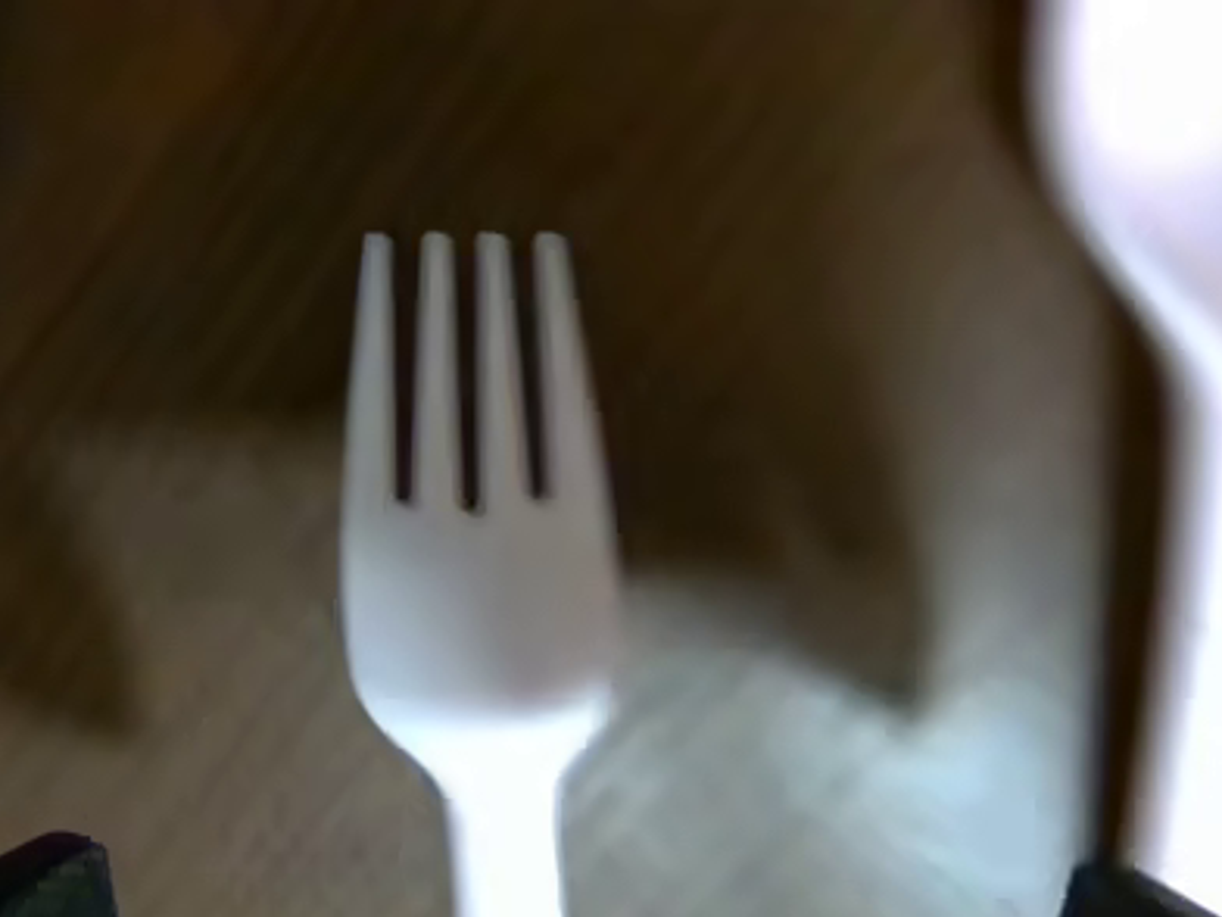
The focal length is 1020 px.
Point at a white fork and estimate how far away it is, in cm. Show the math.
Pixel: (478, 625)
Edge pixels: (350, 676), (612, 676)
Apparent size = 612 - 350 = 262 px
Physical size: about 2.5 cm
Depth = focal length * physical size / apparent size = 1020 * 2.5 / 262 = 9.7 cm
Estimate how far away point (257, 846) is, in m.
0.116
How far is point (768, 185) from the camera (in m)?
0.091
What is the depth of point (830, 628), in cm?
10.7
